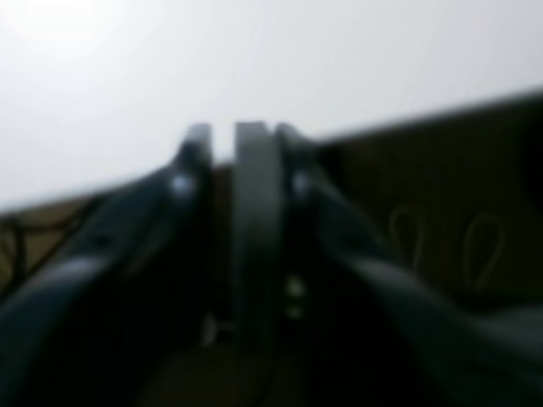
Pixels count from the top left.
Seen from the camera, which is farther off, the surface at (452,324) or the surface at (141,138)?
surface at (141,138)
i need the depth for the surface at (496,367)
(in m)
0.066
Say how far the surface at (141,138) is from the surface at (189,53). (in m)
0.030
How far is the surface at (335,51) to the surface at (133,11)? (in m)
0.064
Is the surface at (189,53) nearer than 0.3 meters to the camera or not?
Yes
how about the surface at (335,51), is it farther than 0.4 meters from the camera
No
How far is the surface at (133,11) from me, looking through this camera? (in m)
0.165
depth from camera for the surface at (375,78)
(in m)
0.170
